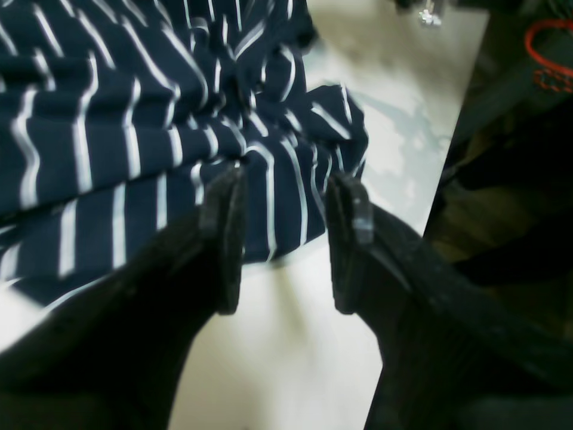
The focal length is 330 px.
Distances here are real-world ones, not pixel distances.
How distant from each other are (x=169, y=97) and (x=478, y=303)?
25.1 cm

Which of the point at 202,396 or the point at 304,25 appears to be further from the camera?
the point at 304,25

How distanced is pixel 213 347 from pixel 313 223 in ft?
0.383

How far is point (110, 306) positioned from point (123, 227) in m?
0.174

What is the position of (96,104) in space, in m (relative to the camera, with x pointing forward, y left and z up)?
(0.229, 0.134, 0.078)

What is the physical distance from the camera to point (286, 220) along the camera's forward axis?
250 millimetres

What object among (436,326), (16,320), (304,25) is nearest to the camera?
(436,326)

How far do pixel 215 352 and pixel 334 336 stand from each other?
8.7cm

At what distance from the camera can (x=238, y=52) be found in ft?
0.941

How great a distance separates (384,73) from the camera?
1.121 ft

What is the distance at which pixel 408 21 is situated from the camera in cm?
37.8

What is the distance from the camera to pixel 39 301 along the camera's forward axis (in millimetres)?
197

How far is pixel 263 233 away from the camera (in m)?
0.240

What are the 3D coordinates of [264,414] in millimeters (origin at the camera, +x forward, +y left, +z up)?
(212, 15, -132)

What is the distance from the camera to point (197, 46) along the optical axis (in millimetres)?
275

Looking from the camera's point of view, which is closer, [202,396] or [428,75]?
[202,396]

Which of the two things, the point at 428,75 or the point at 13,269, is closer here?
the point at 13,269

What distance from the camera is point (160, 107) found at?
0.815 ft

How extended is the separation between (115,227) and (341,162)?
0.184 metres

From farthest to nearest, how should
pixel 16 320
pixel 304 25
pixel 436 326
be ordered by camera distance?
pixel 304 25
pixel 16 320
pixel 436 326

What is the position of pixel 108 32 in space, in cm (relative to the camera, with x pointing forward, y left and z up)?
(25.2, 13.7, 14.1)

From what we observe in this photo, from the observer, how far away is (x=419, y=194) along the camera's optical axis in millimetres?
305

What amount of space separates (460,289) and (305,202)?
199 mm
